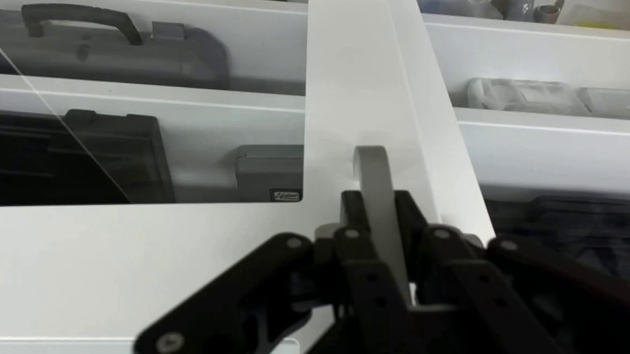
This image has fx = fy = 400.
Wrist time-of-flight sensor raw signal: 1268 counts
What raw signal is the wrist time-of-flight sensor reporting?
1268 counts
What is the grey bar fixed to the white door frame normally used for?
It is gripped to pull the cabinet door open or push it shut.
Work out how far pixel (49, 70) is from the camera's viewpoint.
approximately 49.9 cm
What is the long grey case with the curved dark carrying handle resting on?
A white cabinet shelf
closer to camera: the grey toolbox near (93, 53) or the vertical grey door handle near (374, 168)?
the vertical grey door handle
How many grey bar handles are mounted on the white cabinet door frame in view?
One
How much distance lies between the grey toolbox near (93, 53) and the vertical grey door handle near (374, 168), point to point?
approximately 47.9 cm
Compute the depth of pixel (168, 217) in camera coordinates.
approximately 18.6 cm
